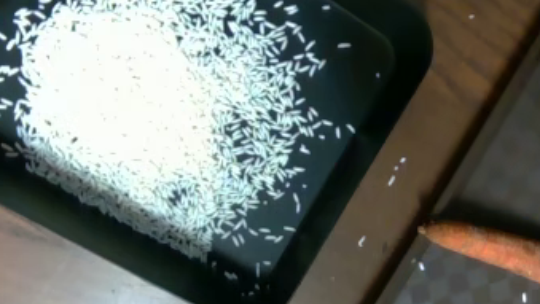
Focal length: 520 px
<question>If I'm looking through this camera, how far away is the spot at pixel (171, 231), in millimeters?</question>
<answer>300</answer>
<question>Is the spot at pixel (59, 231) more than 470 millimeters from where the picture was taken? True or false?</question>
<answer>False.</answer>
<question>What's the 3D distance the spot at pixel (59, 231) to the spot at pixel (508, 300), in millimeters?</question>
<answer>259</answer>
